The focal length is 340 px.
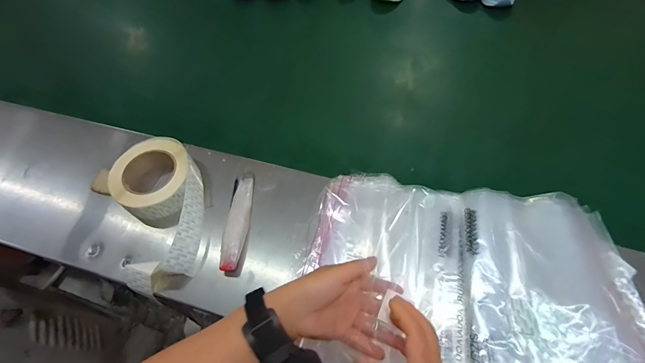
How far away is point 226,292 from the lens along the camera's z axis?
459mm

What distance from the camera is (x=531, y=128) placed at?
0.730 m

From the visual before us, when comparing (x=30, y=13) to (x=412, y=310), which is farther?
(x=30, y=13)

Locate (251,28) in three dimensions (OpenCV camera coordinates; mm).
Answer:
(-186, -399, 886)

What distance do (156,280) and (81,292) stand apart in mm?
1059

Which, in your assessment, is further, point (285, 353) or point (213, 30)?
point (213, 30)

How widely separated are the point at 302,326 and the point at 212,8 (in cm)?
89.4

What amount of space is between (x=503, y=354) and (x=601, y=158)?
0.492m

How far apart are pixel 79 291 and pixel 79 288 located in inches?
0.47

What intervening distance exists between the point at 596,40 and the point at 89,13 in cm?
150.8

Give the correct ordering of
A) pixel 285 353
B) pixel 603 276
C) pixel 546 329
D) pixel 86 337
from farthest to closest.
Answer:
1. pixel 86 337
2. pixel 603 276
3. pixel 546 329
4. pixel 285 353

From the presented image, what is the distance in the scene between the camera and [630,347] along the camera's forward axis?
370 mm

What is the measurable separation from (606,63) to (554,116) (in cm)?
14.4

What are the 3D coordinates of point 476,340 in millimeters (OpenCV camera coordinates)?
(172, 178, 378)

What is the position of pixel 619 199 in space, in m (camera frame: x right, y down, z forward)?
(0.521, 0.031, 0.595)

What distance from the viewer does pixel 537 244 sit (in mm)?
431

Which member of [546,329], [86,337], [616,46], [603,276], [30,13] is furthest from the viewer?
[30,13]

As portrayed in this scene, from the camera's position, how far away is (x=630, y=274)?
0.436m

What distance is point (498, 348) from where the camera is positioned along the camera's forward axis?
1.214 ft

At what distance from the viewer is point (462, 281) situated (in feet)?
1.392

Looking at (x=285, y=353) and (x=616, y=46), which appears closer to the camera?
(x=285, y=353)

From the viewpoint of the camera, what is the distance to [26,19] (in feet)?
4.124

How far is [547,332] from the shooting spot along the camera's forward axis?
0.378 meters
